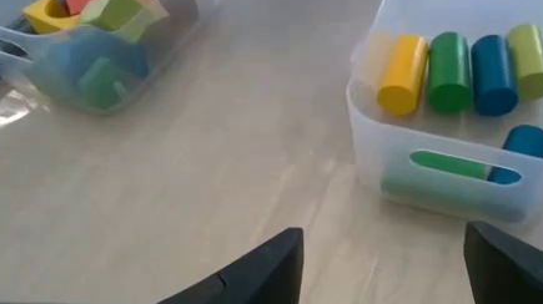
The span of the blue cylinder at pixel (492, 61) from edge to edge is 28 mm.
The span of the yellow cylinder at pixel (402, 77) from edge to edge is 28 mm.
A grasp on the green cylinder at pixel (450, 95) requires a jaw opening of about 29 mm.
